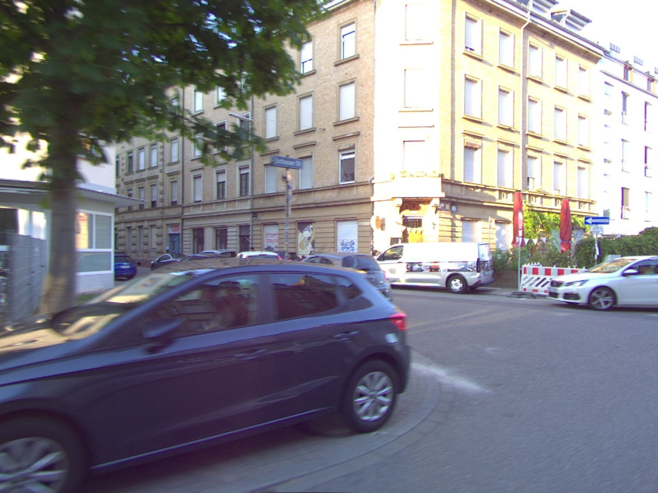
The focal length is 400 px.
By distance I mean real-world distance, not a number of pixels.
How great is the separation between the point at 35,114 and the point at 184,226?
3008cm

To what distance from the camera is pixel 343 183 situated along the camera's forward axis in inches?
907

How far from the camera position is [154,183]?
34819 millimetres

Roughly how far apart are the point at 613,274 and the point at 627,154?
92.1 feet

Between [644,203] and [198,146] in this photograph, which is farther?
[644,203]

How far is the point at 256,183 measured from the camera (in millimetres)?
27344

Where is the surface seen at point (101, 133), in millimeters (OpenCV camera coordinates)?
(-2372, -1132, 4121)

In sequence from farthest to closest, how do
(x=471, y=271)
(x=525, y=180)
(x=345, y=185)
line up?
(x=525, y=180)
(x=345, y=185)
(x=471, y=271)

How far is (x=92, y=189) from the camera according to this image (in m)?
12.6

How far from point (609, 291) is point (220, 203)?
80.9 ft

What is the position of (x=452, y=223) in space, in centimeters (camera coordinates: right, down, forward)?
(660, -120, 2209)

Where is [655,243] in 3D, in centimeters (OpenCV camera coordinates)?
(1453, -13, 1870)

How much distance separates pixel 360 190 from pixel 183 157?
1732 centimetres

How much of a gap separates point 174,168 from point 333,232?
55.4 feet

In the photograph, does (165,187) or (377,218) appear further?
(165,187)

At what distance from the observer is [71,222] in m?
4.15

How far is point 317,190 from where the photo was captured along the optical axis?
24.2 metres

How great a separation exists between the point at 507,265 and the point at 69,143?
17.4 meters

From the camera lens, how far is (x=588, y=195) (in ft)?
98.2

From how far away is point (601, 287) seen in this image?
11127 millimetres

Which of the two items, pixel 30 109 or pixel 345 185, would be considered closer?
pixel 30 109

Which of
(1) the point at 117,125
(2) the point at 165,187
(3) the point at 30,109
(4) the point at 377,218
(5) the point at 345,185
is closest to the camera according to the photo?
(3) the point at 30,109

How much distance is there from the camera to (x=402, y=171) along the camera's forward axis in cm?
2009
